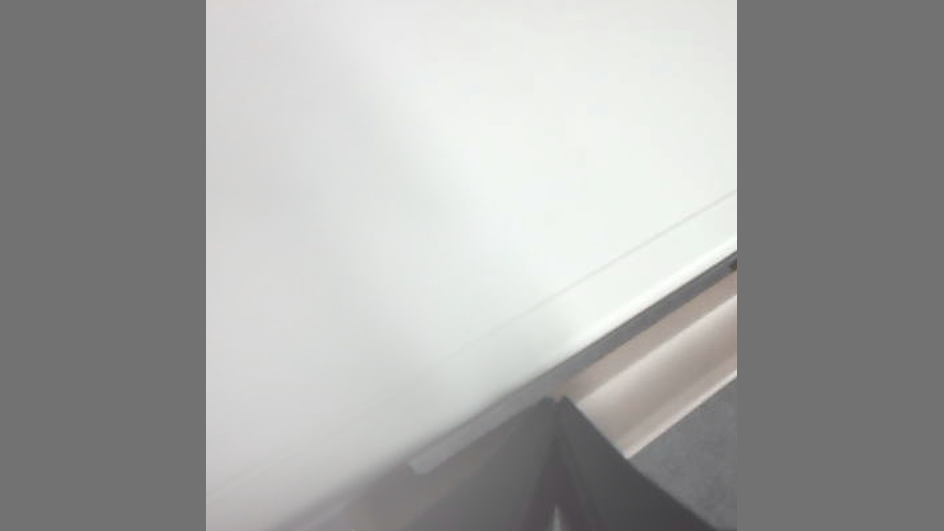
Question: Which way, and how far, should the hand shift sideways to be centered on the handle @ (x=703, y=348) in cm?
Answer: 3.7 cm to the right or so.

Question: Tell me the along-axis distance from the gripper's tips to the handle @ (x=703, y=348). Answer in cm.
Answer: The handle @ (x=703, y=348): 3.4 cm.

